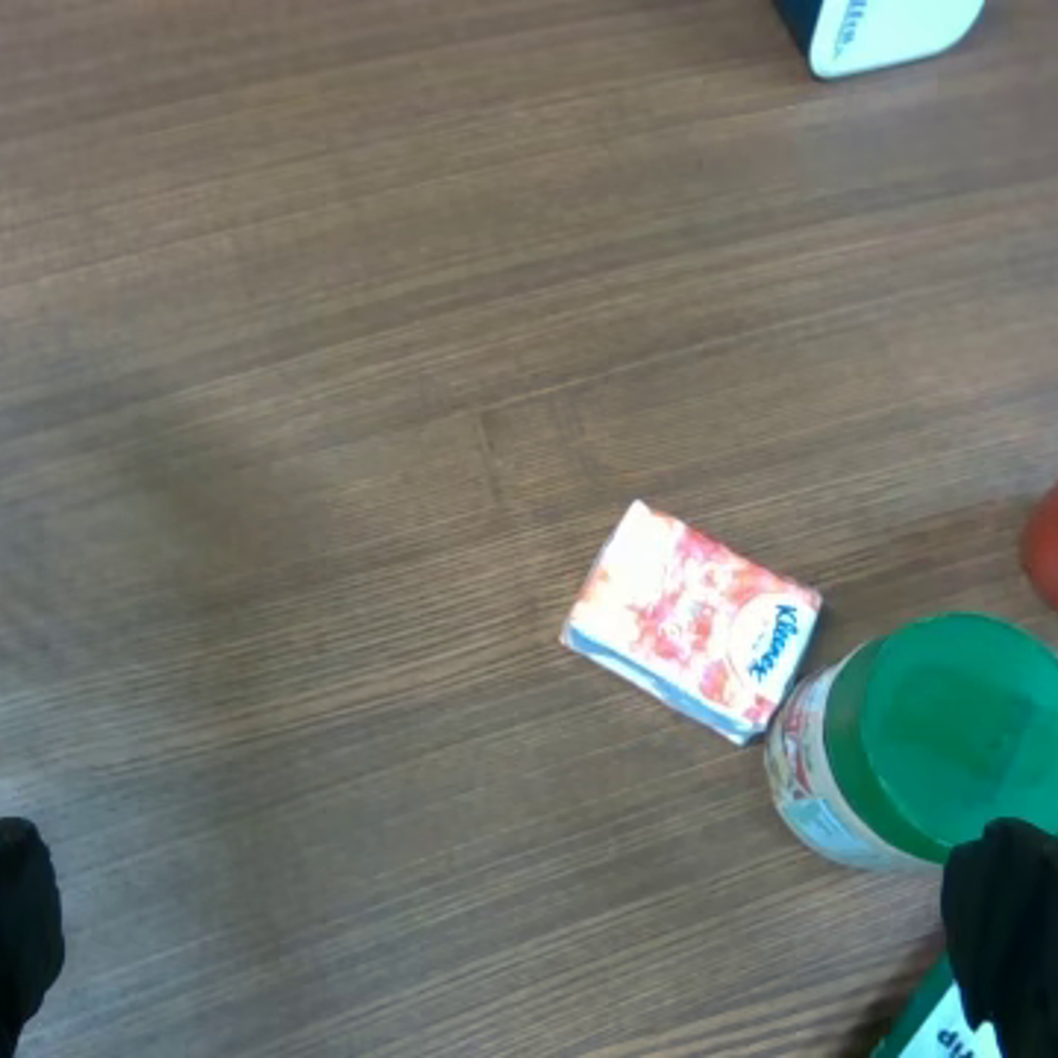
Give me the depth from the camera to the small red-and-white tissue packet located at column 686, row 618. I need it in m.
0.32 m, roughly.

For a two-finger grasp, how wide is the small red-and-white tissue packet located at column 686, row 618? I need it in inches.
I'd say 3 in.

